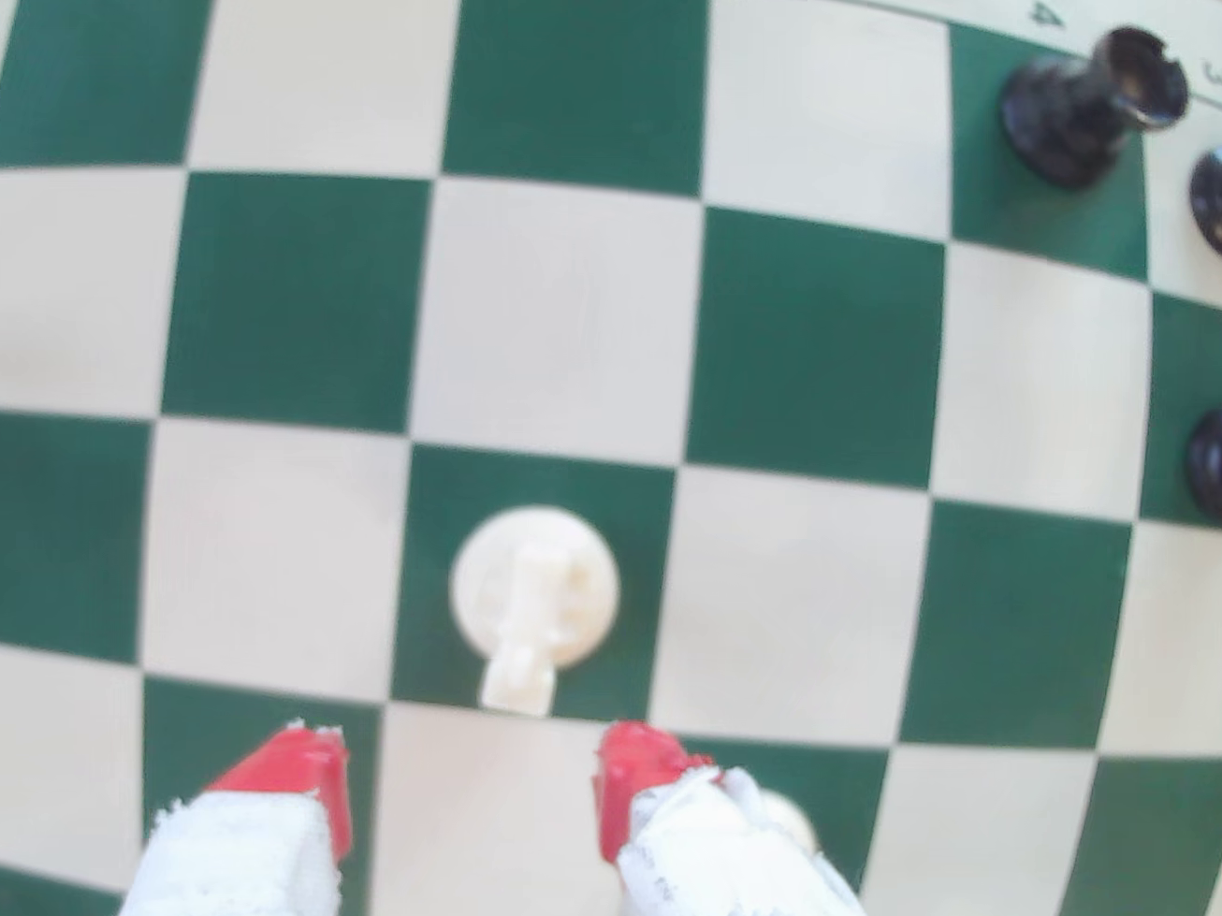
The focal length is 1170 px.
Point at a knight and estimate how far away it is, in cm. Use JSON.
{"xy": [533, 599], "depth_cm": 14.0}
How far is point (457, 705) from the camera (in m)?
0.16
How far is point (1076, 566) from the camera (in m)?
0.16
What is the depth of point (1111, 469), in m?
0.15
